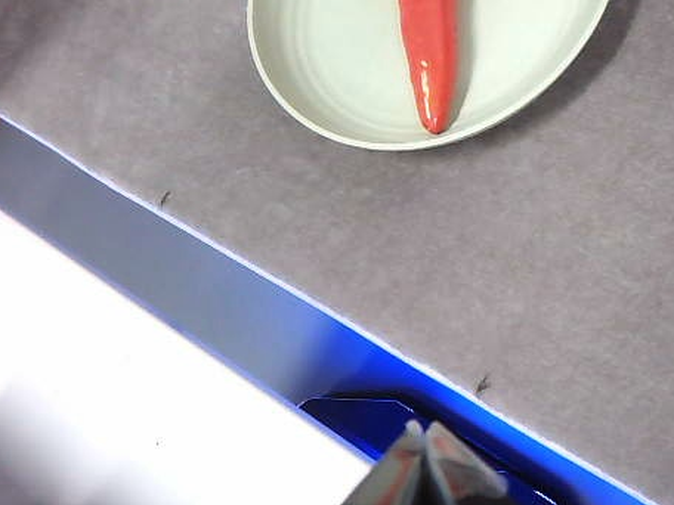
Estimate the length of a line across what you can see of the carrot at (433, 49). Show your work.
Physical size ≈ 2.6 cm
Edges: (405, 49), (457, 49)
Apparent size = 457 − 405 = 52 px
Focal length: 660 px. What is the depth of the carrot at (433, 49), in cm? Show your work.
Depth = focal length × physical size ÷ apparent size = 660 × 2.6 ÷ 52 = 33.0 cm
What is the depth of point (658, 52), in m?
0.327
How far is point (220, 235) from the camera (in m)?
0.372
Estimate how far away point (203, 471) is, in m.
0.353
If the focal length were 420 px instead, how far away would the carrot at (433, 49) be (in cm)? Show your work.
Depth = focal length × physical size ÷ apparent size = 420 × 2.6 ÷ 52 = 21.0 cm
